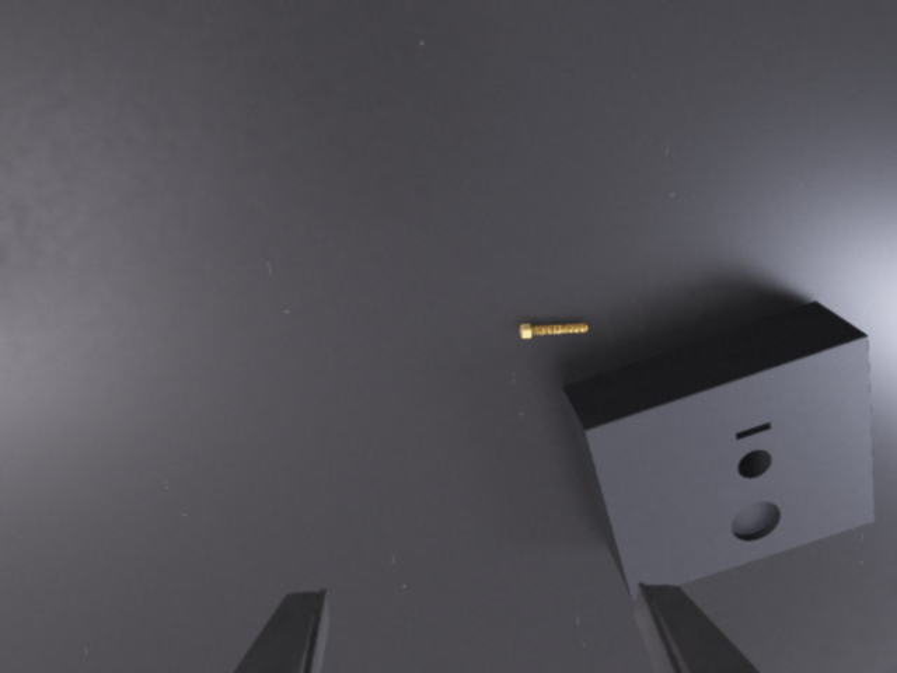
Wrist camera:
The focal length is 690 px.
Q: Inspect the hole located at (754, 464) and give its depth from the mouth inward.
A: About 0.017 m
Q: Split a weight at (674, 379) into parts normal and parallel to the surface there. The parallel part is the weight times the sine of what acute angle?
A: About 90 degrees
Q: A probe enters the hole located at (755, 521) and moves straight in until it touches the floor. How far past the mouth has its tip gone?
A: About 0.006 m
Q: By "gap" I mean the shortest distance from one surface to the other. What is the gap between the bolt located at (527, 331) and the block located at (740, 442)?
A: About 0.034 m
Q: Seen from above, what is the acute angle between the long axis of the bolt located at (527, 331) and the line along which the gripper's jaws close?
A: About 1 degree
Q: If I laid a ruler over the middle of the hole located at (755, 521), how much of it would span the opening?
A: About 0.031 m
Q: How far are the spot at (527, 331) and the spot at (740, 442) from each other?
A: About 0.138 m
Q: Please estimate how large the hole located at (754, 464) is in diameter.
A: About 0.021 m
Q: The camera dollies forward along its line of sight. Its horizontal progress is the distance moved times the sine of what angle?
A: About 27 degrees
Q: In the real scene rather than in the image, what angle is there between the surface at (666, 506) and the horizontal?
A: About 0 degrees
